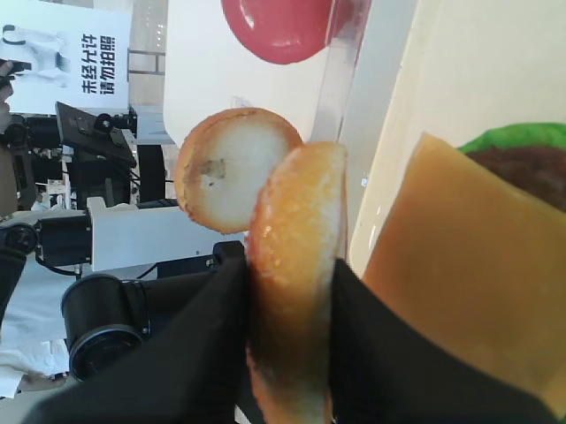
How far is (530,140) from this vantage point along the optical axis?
15.4 centimetres

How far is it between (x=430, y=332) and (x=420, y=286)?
17 mm

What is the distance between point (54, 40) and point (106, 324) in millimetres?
2210

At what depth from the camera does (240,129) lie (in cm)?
28.4

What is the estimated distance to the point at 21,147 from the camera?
1.256 metres

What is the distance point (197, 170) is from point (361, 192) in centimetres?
10.7

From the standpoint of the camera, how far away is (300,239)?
0.346 ft

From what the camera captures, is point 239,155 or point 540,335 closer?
point 540,335

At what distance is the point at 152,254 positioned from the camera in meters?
0.916

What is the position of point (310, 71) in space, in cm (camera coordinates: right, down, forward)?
(1.9, -9.5, 32.3)

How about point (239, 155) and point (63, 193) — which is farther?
point (63, 193)

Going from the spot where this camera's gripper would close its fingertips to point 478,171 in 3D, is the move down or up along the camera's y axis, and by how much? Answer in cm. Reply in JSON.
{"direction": "up", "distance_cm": 3.4}

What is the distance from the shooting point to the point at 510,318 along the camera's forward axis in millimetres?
137

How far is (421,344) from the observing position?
0.248 ft

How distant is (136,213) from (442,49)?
2.541 ft

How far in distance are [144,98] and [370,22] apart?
8.373ft

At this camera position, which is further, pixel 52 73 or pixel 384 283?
pixel 52 73

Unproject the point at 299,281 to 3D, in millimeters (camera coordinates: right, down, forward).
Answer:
(3, 20, 103)

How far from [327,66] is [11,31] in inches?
91.54

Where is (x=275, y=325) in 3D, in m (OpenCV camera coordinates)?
(-0.002, 0.031, 0.106)

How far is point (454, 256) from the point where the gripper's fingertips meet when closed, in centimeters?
6.9

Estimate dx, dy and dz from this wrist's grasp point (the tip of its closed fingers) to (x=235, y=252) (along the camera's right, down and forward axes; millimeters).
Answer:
(-55, 35, 356)

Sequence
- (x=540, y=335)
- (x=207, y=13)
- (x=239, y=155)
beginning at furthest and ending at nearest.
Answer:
(x=207, y=13)
(x=239, y=155)
(x=540, y=335)

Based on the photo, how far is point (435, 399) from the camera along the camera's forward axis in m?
0.057

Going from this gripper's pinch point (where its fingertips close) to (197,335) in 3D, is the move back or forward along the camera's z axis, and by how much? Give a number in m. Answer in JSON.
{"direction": "back", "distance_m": 0.043}

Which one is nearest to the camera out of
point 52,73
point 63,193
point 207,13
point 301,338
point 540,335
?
point 301,338

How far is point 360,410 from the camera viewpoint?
0.073 metres
